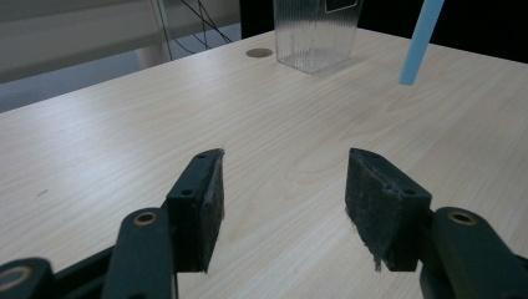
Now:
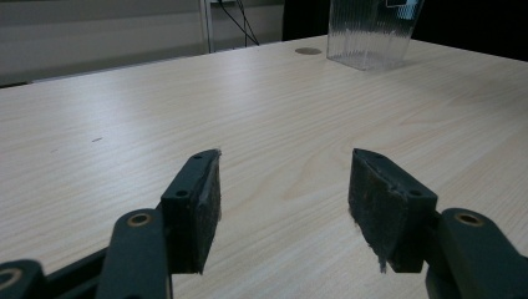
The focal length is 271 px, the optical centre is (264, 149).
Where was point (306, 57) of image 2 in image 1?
[257, 62]
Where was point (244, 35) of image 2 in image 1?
[201, 21]
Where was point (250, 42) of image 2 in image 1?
[209, 29]
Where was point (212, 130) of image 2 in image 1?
[162, 166]
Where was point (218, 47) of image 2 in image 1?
[175, 36]
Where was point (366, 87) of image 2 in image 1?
[314, 95]
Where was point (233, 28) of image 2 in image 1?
[188, 14]
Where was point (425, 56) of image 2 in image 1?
[371, 50]
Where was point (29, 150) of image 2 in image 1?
out of view
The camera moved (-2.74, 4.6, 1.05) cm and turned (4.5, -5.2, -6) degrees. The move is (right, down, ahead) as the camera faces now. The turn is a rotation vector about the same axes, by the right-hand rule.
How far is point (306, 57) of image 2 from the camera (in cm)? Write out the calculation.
In image 1: (257, 62)
Lens distortion: small
Without the rotation = (257, 62) rotated by (-4.5, 5.2, 6) degrees = (289, 86)
Disparity in y = 86 - 57 = 29 px
Pixels from centre = 86 - 149 = -63 px
Depth = (focal length · move down - pixels from centre · move ahead) / disparity = (271 · 4.6 - (-63) · 1.05) / 29 = (1246.6 - (-66.15)) / 29 = 1312.75 / 29 = 45.3 cm
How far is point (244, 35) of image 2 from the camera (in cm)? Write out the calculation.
In image 1: (201, 21)
Lens distortion: small
Without the rotation = (201, 21) rotated by (-4.5, 5.2, 6) degrees = (240, 43)
Disparity in y = 43 - 35 = 8 px, too small to triangulate
Depth ≈ 175.1 cm
